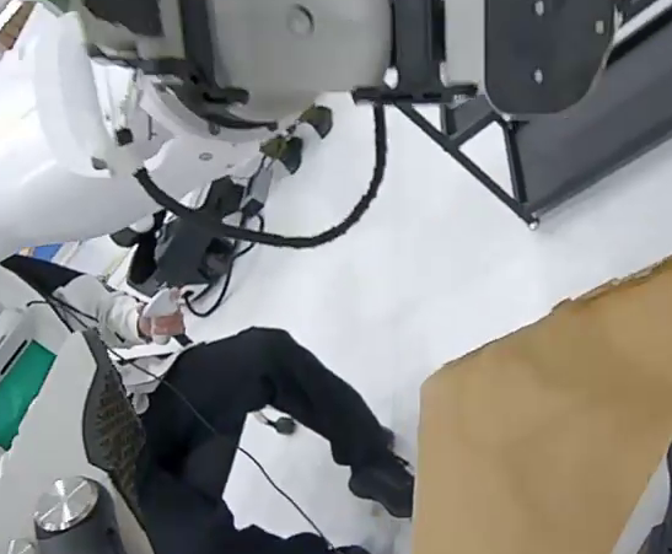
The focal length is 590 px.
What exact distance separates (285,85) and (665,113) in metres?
1.193

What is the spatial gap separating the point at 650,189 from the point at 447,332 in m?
0.590

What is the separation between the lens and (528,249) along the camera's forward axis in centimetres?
137.0

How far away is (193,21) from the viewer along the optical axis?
0.164 metres

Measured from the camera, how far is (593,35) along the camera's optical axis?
147 millimetres

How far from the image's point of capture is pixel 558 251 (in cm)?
129.1

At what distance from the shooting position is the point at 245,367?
3.737ft

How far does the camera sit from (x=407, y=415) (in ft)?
4.728

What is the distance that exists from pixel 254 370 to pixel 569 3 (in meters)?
1.046

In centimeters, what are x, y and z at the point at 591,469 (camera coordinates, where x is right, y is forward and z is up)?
(14.0, 31.8, -11.1)

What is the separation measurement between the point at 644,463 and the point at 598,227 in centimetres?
103.8

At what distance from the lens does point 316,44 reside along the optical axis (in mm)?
181

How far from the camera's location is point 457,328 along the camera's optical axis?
4.735 ft

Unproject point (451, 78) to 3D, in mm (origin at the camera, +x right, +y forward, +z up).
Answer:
(32, 174, 59)

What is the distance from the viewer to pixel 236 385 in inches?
44.50

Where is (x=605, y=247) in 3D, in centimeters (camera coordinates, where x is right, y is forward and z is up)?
(55.2, 119.4, 6.0)
